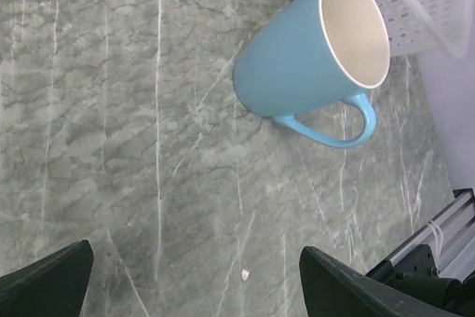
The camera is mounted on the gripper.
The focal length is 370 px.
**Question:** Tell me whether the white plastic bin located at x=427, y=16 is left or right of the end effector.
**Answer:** Going by the photo, right.

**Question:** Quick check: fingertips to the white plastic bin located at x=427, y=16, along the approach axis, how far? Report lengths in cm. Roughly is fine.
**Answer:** Estimated 25 cm.

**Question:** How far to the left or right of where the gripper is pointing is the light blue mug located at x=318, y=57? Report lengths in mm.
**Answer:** 76 mm right.

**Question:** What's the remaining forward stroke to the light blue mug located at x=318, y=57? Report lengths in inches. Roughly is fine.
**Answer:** The light blue mug located at x=318, y=57: 6 in.

